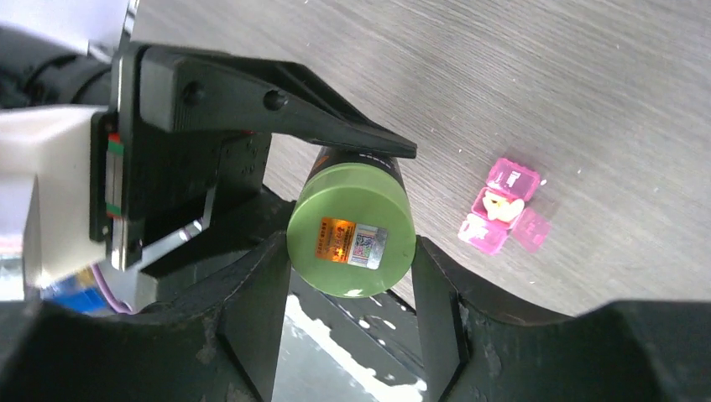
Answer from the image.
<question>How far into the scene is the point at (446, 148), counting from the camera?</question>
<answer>~36 cm</answer>
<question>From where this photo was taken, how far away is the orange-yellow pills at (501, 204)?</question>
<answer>~33 cm</answer>
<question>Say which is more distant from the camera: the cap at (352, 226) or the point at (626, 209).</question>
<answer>the point at (626, 209)</answer>
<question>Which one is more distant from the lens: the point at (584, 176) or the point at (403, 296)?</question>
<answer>the point at (403, 296)</answer>
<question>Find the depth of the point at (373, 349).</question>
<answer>~44 cm</answer>
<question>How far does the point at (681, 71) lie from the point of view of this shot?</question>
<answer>~27 cm</answer>
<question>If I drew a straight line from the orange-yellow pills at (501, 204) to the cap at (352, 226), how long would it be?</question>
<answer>~23 cm</answer>
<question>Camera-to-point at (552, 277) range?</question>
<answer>~34 cm</answer>
